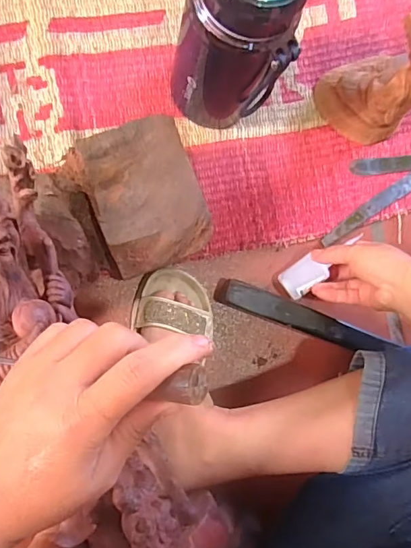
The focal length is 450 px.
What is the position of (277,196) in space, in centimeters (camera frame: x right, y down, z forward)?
(8.7, -9.2, 55.7)

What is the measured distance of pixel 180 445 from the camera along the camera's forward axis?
0.405 m

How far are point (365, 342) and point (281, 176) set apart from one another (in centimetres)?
22.1

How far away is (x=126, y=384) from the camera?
0.203 meters

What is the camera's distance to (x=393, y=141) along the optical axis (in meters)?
0.584

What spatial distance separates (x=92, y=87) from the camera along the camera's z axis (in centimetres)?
52.6

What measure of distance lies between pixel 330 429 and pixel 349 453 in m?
0.024

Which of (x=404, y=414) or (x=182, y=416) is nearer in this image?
(x=404, y=414)

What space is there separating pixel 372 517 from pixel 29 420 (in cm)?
32.2

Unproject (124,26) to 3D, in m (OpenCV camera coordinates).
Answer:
(-0.092, -0.281, 0.538)

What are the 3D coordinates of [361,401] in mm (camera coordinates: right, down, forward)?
(139, 115, 401)

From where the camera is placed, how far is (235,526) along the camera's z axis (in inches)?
16.87

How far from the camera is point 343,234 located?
563mm

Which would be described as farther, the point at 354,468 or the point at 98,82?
the point at 98,82

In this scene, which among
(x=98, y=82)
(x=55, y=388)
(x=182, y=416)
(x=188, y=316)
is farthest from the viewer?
(x=98, y=82)

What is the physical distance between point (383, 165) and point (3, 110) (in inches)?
17.66

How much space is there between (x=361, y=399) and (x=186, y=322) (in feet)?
0.606

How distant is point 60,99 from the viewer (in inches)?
20.20

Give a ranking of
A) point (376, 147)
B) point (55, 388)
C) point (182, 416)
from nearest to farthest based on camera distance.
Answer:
point (55, 388)
point (182, 416)
point (376, 147)

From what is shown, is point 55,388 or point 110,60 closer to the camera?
point 55,388

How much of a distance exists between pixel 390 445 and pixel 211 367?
21.4 centimetres

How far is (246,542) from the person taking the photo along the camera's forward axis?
0.450 metres

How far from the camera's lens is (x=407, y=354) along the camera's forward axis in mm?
425
